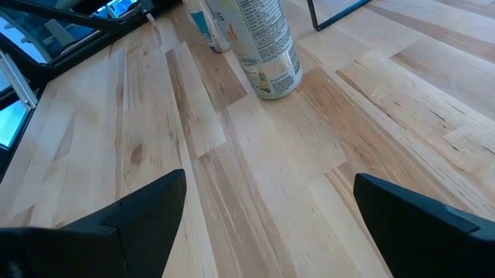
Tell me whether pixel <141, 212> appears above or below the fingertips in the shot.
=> In the shot, pixel <141, 212> is below the fingertips.
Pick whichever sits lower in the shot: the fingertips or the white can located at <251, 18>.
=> The fingertips are lower in the shot.
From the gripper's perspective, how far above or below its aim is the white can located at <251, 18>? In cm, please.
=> Nudge it 7.6 cm up.
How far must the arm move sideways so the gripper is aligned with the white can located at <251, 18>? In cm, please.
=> 1.1 cm left, roughly.
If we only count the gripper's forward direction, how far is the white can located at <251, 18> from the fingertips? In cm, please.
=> 12.5 cm from the fingertips.
